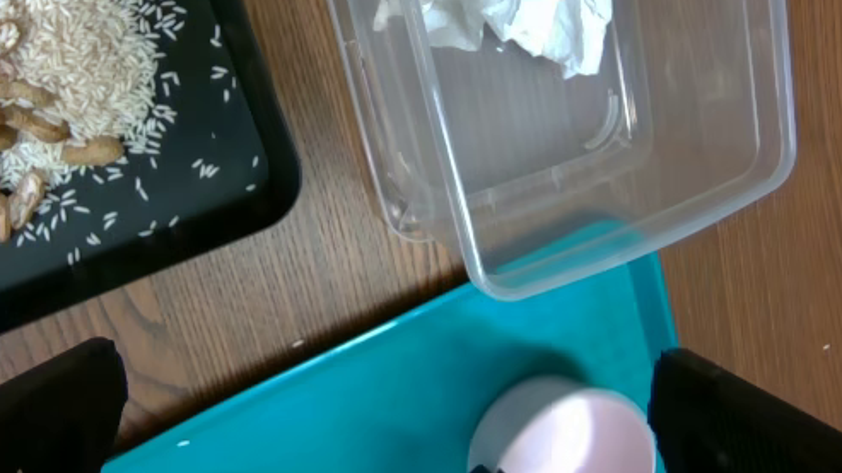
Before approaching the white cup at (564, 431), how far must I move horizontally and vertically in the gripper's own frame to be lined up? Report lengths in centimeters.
right: 10.5 centimeters, then down: 21.1 centimeters

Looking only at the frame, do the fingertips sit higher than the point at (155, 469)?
yes

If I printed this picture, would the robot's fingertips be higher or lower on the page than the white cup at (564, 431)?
higher

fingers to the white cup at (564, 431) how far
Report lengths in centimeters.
28.4 centimeters

